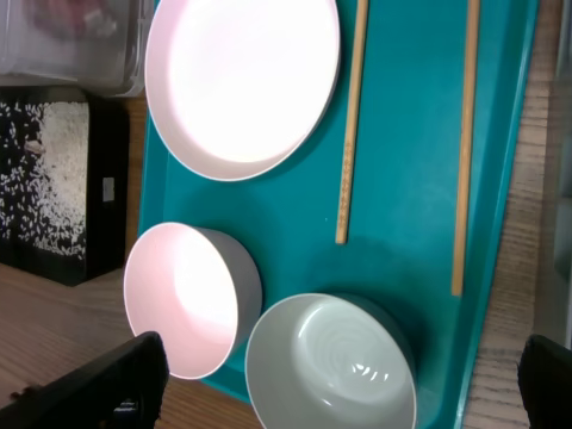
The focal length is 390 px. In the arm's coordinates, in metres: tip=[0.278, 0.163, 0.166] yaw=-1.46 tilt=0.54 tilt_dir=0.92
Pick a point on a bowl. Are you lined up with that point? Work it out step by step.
Bowl: pixel (192, 278)
Where the gripper would land: (446, 252)
Error right in the image ≈ -0.219 m
Error up in the image ≈ -0.040 m
Image right, in the arm's axes = (cos(yaw), sin(yaw)) = (cos(-1.46), sin(-1.46)) = (0.111, -0.994)
Image up, in the arm's axes = (-sin(yaw), cos(yaw)) = (0.994, 0.111)
Move = error right * image right + error up * image up = -0.219 * (0.111, -0.994) + (-0.040) * (0.994, 0.111) = (-0.064, 0.213) m
Goal = tip + move = (0.278, 0.163) + (-0.064, 0.213) = (0.214, 0.376) m
Distance to move = sqrt((-0.064)^2 + 0.213^2) = 0.222 m
Lined up (within 0.02 m)? 0.222 >= 0.02, so no
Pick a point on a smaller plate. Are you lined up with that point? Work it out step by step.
Smaller plate: pixel (242, 55)
Where the gripper would land: (446, 252)
Error right in the image ≈ -0.162 m
Error up in the image ≈ 0.146 m
Image right, in the arm's axes = (cos(yaw), sin(yaw)) = (cos(-1.46), sin(-1.46)) = (0.111, -0.994)
Image up, in the arm's axes = (-sin(yaw), cos(yaw)) = (0.994, 0.111)
Move = error right * image right + error up * image up = -0.162 * (0.111, -0.994) + 0.146 * (0.994, 0.111) = (0.127, 0.177) m
Goal = tip + move = (0.278, 0.163) + (0.127, 0.177) = (0.405, 0.340) m
Distance to move = sqrt(0.127^2 + 0.177^2) = 0.218 m
Lined up (within 0.02 m)? 0.218 >= 0.02, so no
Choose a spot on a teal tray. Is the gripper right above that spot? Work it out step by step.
Teal tray: pixel (274, 210)
Where the gripper would land: (446, 252)
Error right in the image ≈ -0.133 m
Error up in the image ≈ 0.023 m
Image right, in the arm's axes = (cos(yaw), sin(yaw)) = (cos(-1.46), sin(-1.46)) = (0.111, -0.994)
Image up, in the arm's axes = (-sin(yaw), cos(yaw)) = (0.994, 0.111)
Move = error right * image right + error up * image up = -0.133 * (0.111, -0.994) + 0.023 * (0.994, 0.111) = (0.008, 0.135) m
Goal = tip + move = (0.278, 0.163) + (0.008, 0.135) = (0.286, 0.298) m
Distance to move = sqrt(0.008^2 + 0.135^2) = 0.135 m
Lined up (within 0.02 m)? 0.135 >= 0.02, so no
